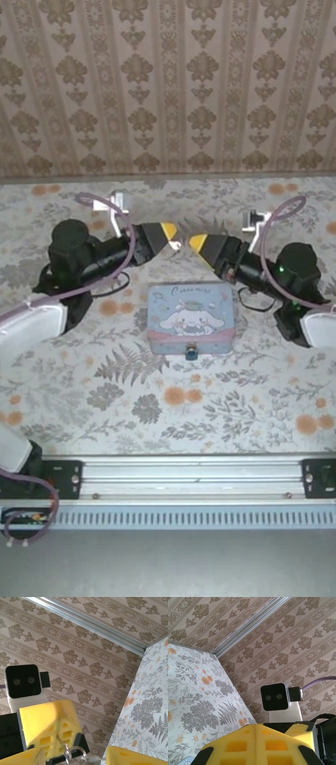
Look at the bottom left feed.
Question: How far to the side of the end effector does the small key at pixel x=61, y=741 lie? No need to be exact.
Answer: My estimate is 1 cm to the left.

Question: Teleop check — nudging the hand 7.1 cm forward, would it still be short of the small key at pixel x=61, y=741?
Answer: no

